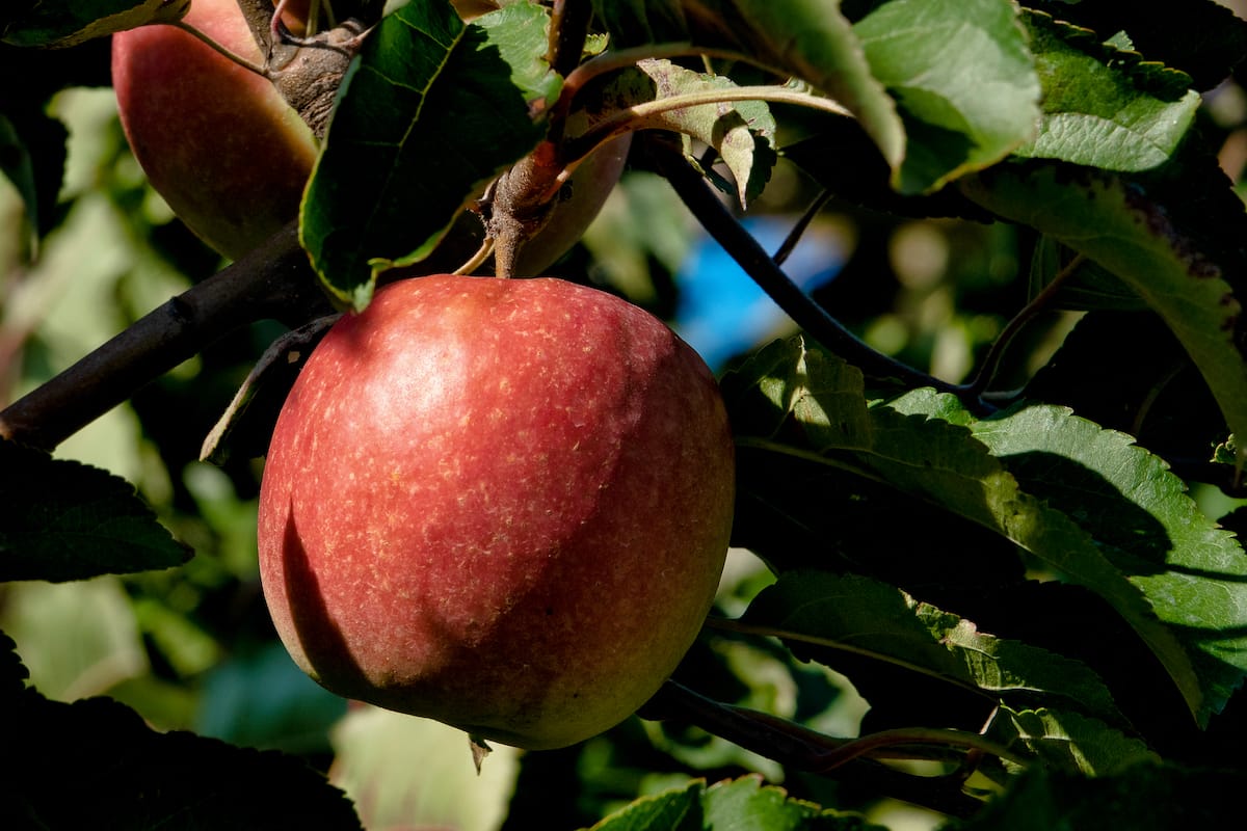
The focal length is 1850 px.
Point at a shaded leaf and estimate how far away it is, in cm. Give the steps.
Pixel: (937, 477)
Opposite edges: (750, 362), (1218, 679)
Apparent span = √((1218 - 750)² + (679 - 362)²) = 565 px
Physical span ≈ 8.9 cm
Distance from the camera = focal length × physical span / apparent span = 1850 × 8.9 / 565 = 29.1 cm
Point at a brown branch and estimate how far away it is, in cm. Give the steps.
Pixel: (806, 749)
Opposite edges: (649, 699), (981, 806)
Apparent span = √((981 - 649)² + (806 - 699)²) = 349 px
Physical span ≈ 6.1 cm
Distance from the camera = focal length × physical span / apparent span = 1850 × 6.1 / 349 = 32.3 cm
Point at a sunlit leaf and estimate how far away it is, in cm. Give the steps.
Pixel: (919, 639)
Opposite edges: (759, 594), (1110, 699)
Apparent span = √((1110 - 759)² + (699 - 594)²) = 366 px
Physical span ≈ 6.0 cm
Distance from the camera = focal length × physical span / apparent span = 1850 × 6.0 / 366 = 30.3 cm
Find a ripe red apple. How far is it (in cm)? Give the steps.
Pixel: (498, 507)
Opposite edges: (269, 605), (722, 410)
Apparent span = √((722 - 269)² + (605 - 410)²) = 493 px
Physical span ≈ 7.4 cm
Distance from the camera = focal length × physical span / apparent span = 1850 × 7.4 / 493 = 27.8 cm
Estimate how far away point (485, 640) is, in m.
0.273
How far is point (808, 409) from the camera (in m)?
0.299
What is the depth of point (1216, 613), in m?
0.286
